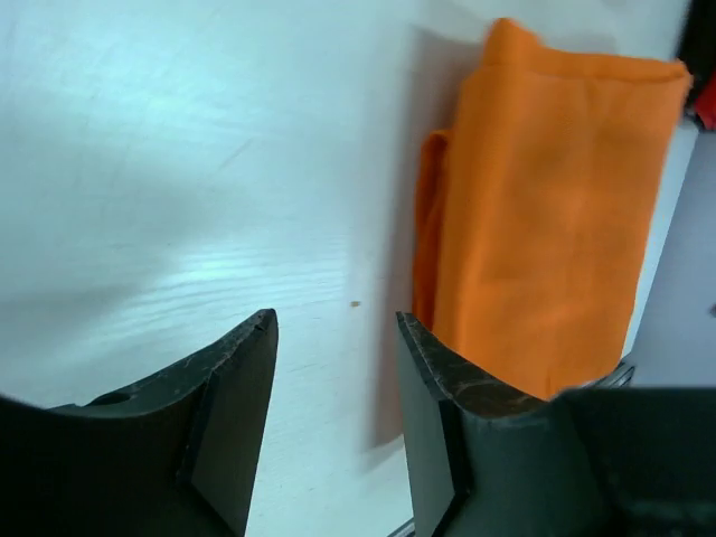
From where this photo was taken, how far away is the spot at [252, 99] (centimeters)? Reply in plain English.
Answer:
The spot at [252, 99] has a depth from the camera of 16.6 cm.
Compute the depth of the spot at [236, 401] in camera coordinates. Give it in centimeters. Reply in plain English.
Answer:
The camera is separated from the spot at [236, 401] by 10.2 cm.
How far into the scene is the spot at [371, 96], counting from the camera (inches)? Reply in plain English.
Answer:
The spot at [371, 96] sits 8.2 in from the camera.
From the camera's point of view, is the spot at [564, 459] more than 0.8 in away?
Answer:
yes
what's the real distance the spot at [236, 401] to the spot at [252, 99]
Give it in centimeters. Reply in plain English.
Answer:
Measured in 3D, the distance from the spot at [236, 401] to the spot at [252, 99] is 11.6 cm.
